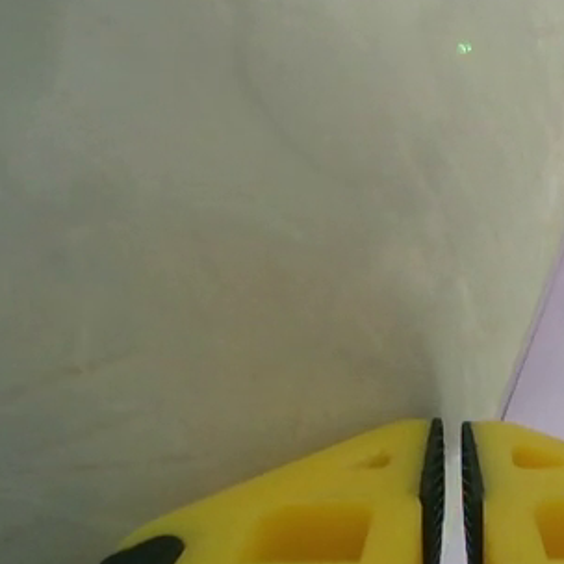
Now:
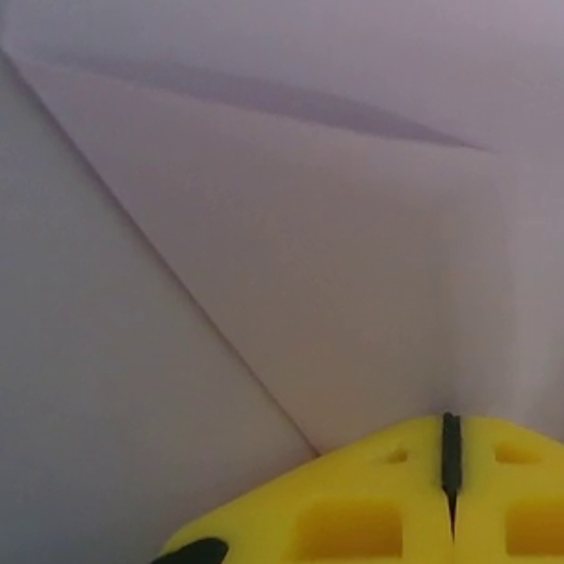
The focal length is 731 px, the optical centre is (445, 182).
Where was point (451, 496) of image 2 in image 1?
on the gripper
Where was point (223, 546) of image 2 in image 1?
on the gripper
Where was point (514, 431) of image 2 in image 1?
on the gripper
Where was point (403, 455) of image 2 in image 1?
on the gripper
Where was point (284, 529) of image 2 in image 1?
on the gripper
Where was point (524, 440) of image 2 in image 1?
on the gripper
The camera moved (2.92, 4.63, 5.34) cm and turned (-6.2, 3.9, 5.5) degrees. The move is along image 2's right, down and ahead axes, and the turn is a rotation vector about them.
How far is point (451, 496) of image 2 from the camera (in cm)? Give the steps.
In image 1: it moves with the camera, so can't triangulate
Depth by eye ≈ 7.0 cm
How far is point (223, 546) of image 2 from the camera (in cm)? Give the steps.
In image 1: it moves with the camera, so can't triangulate
Depth by eye ≈ 6.2 cm
